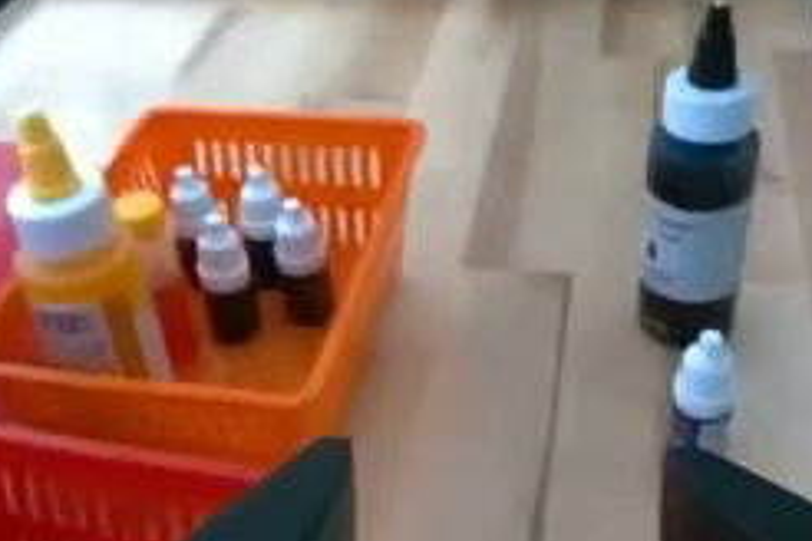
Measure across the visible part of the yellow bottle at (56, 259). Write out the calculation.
Physical span ≈ 3.2 cm
Endpoints: (17, 271), (127, 238)
Span in pixels = √((127 - 17)² + (271 - 238)²) = 115 px
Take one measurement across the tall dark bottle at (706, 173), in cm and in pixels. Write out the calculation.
Physical span ≈ 3.3 cm
Endpoints: (647, 169), (752, 177)
Span in pixels = √((752 - 647)² + (177 - 169)²) = 105 px
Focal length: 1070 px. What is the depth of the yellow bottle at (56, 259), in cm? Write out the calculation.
Depth = focal length × physical span / span in pixels = 1070 × 3.2 / 115 = 29.8 cm
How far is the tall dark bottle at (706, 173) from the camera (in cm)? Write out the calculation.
Depth = focal length × physical span / span in pixels = 1070 × 3.3 / 105 = 33.6 cm
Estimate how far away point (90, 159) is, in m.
0.50
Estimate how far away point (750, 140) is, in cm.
33.3
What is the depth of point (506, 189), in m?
0.46
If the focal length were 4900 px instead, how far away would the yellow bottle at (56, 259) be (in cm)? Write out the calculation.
Depth = focal length × physical span / span in pixels = 4900 × 3.2 / 115 = 136.3 cm
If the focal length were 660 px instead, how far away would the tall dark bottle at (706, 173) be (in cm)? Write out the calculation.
Depth = focal length × physical span / span in pixels = 660 × 3.3 / 105 = 20.7 cm
